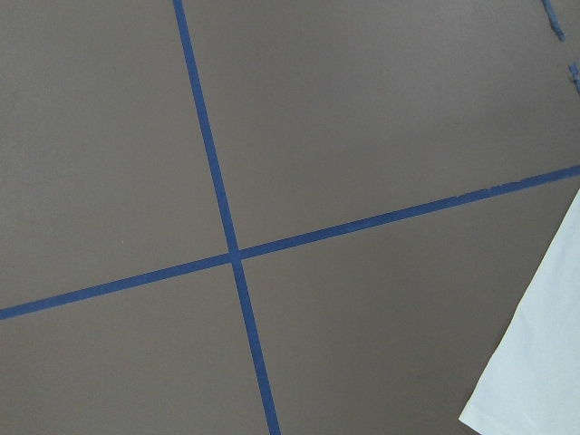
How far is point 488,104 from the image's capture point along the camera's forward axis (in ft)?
1.467

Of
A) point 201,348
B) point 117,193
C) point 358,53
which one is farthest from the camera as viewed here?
point 358,53

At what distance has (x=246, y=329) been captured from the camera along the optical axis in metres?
0.406

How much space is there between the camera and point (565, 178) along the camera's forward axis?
43.2 cm

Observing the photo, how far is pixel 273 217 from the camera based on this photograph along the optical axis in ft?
1.396

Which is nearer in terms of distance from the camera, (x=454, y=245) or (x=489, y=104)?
(x=454, y=245)

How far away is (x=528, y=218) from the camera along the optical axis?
1.394ft

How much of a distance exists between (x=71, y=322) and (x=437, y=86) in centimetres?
44.3

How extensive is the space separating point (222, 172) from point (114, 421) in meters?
0.258

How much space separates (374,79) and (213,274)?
26.6 cm

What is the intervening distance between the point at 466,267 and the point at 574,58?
0.265 metres

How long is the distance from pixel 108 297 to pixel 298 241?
194mm

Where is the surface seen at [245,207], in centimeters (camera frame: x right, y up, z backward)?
(-4.6, 1.2, -42.7)

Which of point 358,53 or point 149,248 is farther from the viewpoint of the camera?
point 358,53

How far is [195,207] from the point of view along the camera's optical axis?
1.402 feet

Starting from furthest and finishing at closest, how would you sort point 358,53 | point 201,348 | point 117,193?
point 358,53 > point 117,193 > point 201,348

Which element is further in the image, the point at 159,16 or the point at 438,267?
the point at 159,16

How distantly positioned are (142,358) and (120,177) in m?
0.182

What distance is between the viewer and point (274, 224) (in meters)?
0.424

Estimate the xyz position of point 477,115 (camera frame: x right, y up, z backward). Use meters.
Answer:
(0.197, 0.110, -0.445)

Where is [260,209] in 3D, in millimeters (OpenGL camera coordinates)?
(-30, 10, -427)

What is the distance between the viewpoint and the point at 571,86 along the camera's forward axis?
451mm

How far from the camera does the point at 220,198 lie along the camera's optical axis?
1.407 ft
